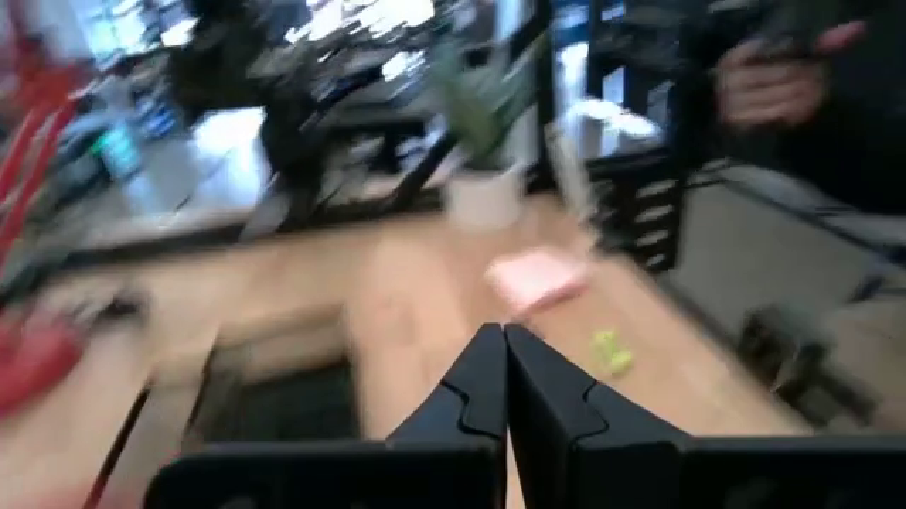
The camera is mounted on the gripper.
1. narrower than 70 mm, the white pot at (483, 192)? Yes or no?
No.
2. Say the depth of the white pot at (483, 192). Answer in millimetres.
566 mm.
